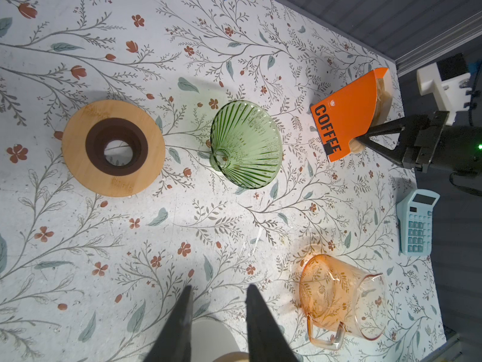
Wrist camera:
### If only the right half of the picture were kept, would the pitcher seen at (342, 293) be cropped out?
A) yes
B) no
B)

### To slide the orange filter pack seen at (356, 107) away from the centre of the photo, which side of it should you push on, left or right?
A) right
B) left
B)

### In a horizontally flipped, selfie-style version of this photo, is the pitcher seen at (342, 293) on the right or left?
A) left
B) right
A)

### Would a line sliding down from the top of the photo reach the pitcher seen at (342, 293) before the orange filter pack seen at (356, 107)?
A) no
B) yes
A)

